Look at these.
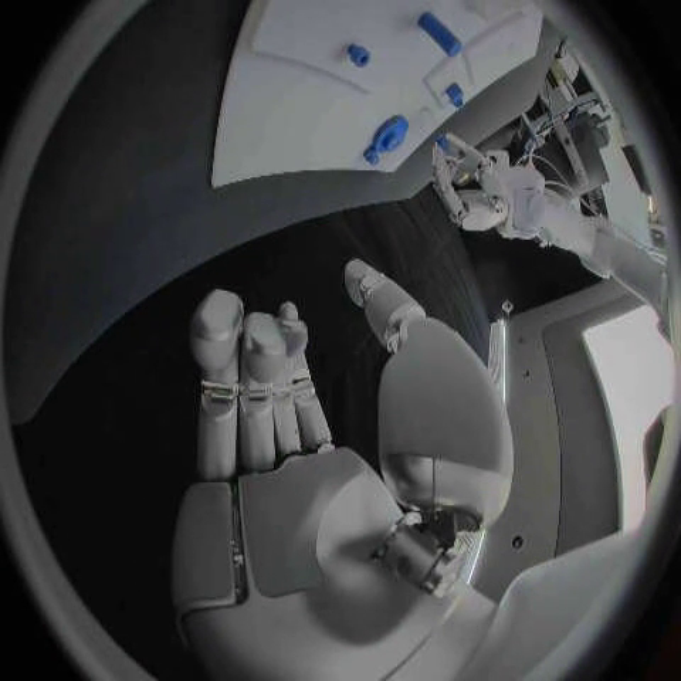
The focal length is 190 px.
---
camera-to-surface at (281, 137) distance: 14.4 centimeters
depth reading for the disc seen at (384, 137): 21.6 centimeters
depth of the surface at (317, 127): 15.6 centimeters
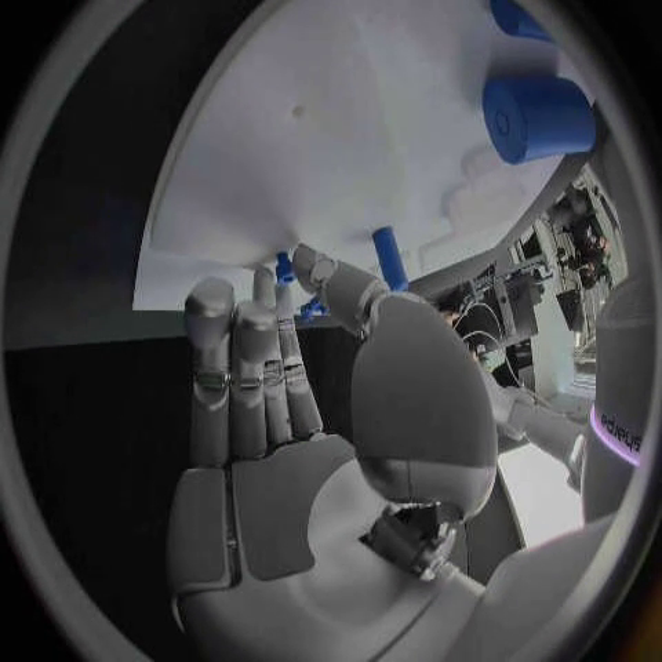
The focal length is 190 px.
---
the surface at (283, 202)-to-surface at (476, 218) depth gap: 6.6 centimeters
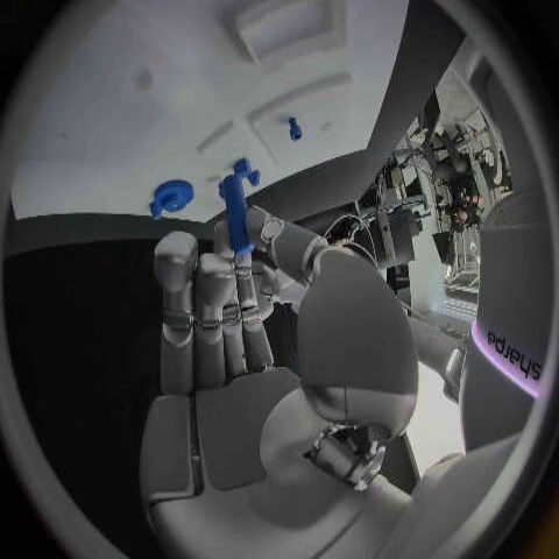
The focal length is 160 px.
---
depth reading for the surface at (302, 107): 12.3 centimeters
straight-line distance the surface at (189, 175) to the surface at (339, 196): 47.1 centimeters
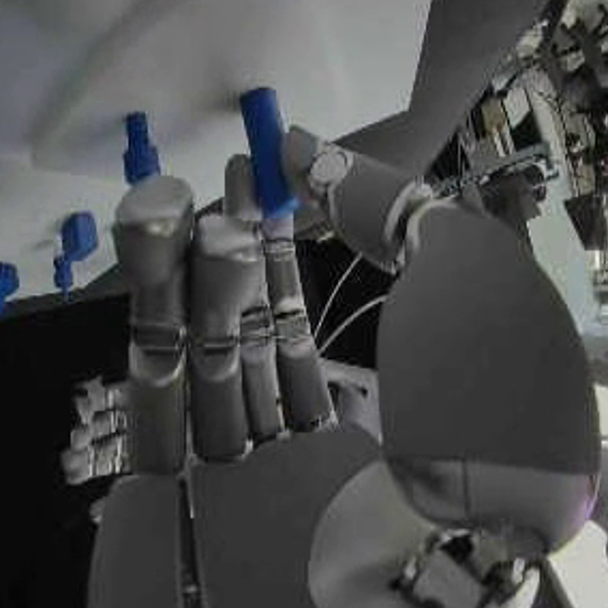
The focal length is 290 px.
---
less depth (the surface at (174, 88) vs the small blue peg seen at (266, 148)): the surface at (174, 88)
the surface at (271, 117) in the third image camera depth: 12.9 centimeters
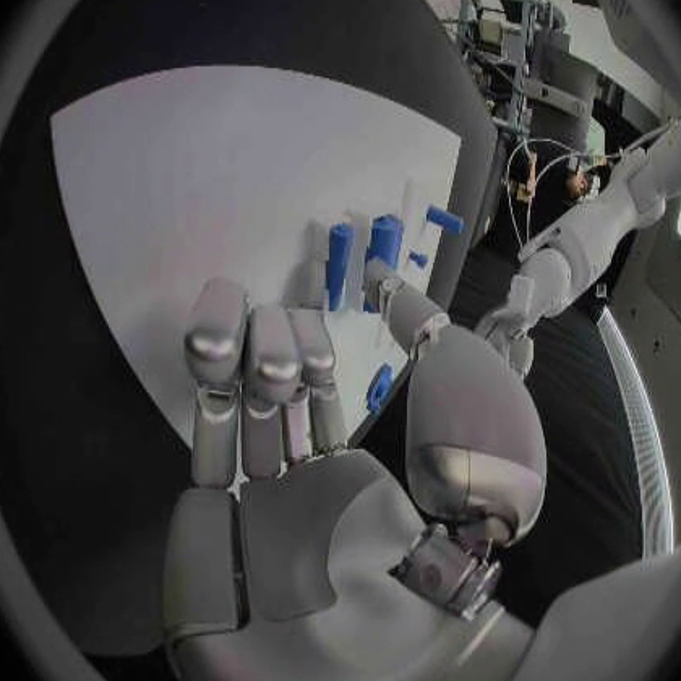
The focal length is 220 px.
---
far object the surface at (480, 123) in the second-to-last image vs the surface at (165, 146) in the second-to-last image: the surface at (480, 123) in the second-to-last image
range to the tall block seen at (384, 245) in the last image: 14.0 centimeters
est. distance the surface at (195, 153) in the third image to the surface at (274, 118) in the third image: 9.6 centimeters
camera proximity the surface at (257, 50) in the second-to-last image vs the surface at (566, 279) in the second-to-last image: the surface at (257, 50) in the second-to-last image
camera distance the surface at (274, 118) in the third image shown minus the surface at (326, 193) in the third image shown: -30.7 centimeters
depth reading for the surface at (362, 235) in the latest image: 16.2 centimeters
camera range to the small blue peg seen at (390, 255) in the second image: 11.6 centimeters
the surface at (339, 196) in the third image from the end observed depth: 48.5 centimeters
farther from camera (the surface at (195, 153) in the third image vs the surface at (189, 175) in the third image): the surface at (189, 175) in the third image
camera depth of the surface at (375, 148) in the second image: 6.5 centimeters
